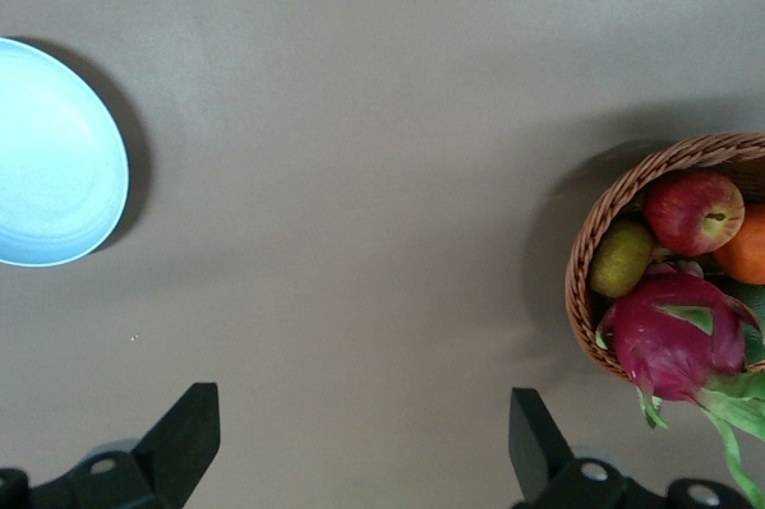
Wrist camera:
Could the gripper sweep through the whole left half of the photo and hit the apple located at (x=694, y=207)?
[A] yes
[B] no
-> B
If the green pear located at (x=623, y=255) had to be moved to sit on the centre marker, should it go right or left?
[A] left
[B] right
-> A
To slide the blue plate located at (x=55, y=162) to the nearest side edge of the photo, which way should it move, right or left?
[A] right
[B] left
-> B
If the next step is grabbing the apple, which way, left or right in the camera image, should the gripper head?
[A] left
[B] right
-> B
